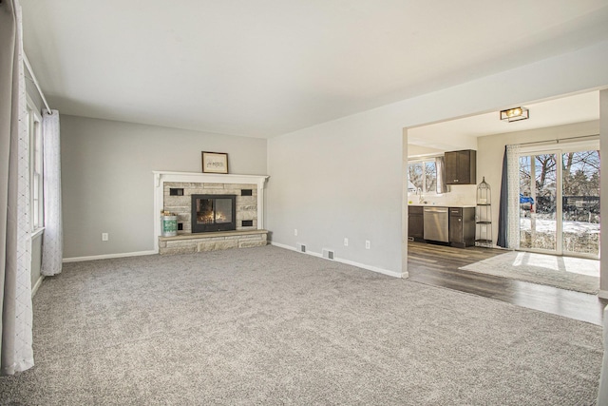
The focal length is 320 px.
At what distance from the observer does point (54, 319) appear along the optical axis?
269 centimetres

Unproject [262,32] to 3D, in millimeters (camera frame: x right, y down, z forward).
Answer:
(-316, -1302, 2447)

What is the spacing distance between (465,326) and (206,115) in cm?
439

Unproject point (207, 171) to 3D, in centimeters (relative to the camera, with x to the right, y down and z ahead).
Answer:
(-190, -62, 629)

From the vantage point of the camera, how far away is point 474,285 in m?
3.79

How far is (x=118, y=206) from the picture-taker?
541 centimetres

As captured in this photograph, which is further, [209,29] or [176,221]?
[176,221]

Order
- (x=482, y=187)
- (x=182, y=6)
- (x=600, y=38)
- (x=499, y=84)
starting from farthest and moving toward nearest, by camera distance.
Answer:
(x=482, y=187) > (x=499, y=84) > (x=600, y=38) > (x=182, y=6)

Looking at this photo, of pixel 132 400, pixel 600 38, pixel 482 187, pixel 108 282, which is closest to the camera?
pixel 132 400

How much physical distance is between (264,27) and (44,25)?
1.62m

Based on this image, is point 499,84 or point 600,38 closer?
point 600,38

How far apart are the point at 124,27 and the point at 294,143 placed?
399 cm

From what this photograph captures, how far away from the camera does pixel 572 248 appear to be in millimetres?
5730

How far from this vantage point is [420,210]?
7.50m

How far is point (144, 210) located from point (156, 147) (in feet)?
3.73

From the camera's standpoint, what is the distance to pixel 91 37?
253 centimetres

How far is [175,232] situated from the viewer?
18.8 feet

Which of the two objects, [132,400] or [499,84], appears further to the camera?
[499,84]

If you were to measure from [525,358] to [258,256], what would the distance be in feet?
13.3

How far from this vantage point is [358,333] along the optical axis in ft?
8.02

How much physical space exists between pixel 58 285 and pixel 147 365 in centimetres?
254

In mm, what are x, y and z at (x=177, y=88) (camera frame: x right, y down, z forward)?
(-1477, -1327, 3721)

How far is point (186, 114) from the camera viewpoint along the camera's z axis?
4910mm
